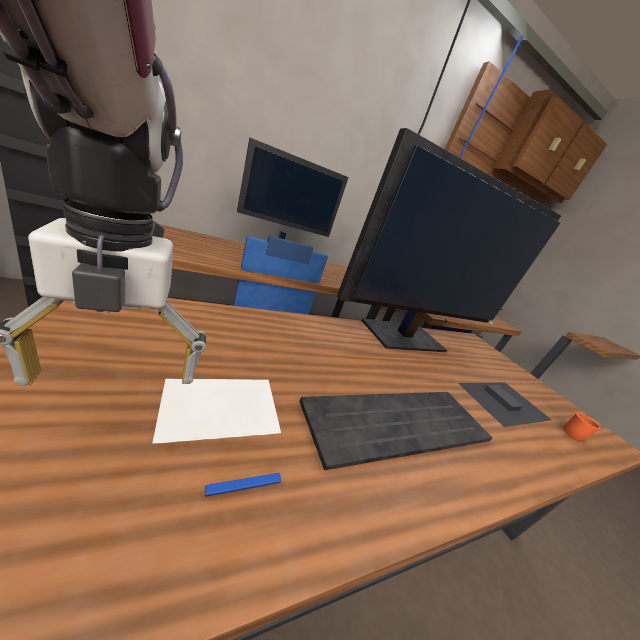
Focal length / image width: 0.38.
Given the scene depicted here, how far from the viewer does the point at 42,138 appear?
4.429 ft

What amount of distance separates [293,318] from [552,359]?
2614mm

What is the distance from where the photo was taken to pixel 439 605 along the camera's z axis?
1049 mm

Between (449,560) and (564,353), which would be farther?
(564,353)

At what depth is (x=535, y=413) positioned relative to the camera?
109.1 centimetres

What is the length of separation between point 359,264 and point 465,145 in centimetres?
228.9

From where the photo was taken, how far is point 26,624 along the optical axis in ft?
0.98

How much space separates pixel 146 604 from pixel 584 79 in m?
4.57

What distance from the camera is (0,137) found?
4.186 ft

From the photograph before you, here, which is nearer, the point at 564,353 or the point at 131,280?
the point at 131,280

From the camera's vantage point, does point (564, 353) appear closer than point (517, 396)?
No

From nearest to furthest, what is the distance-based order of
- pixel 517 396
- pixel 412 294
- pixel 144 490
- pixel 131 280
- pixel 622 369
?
pixel 131 280 → pixel 144 490 → pixel 412 294 → pixel 517 396 → pixel 622 369

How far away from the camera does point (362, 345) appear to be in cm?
113.5

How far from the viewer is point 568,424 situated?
1037mm

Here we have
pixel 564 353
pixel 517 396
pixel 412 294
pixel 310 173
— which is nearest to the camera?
pixel 412 294

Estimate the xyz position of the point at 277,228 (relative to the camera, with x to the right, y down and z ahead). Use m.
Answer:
(-0.381, -0.821, 2.374)

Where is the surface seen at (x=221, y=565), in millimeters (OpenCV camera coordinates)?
(-147, 365, 394)

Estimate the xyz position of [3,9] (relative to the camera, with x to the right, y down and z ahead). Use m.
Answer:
(-0.134, -0.131, 0.112)

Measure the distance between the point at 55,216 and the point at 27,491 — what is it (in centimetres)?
178.1

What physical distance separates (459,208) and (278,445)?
977 mm

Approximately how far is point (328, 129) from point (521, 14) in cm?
183.2

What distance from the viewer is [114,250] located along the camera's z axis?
23.0cm

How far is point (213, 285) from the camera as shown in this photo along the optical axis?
244.8cm
